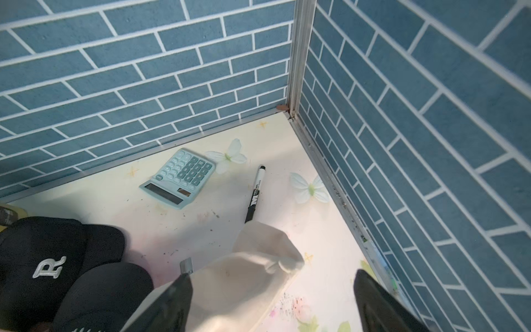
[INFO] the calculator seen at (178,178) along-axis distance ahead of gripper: 0.354 m.
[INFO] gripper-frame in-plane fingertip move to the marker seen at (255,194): 0.034 m left; 0.172 m down.
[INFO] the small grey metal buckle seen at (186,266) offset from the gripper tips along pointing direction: 0.217 m.
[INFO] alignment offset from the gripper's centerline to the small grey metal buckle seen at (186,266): 0.182 m left; 0.268 m down.
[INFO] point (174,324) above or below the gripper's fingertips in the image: Below.
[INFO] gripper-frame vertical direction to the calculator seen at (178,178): Down.
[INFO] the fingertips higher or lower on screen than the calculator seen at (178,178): Lower.
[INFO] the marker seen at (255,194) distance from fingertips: 0.380 m.
